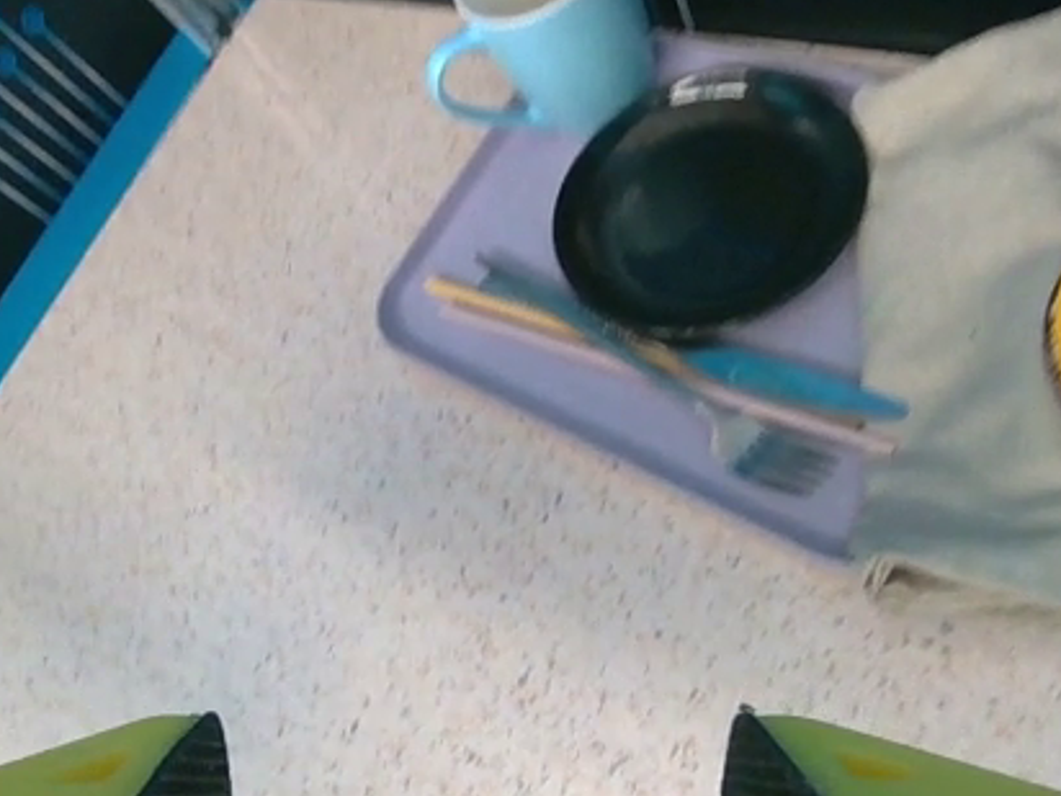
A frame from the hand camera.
[request] Check whether the width of the black plate is under 20cm. (Y/N)
[reply] Y
[request] closer to camera: the cloth or the grey tray?
[reply] The cloth
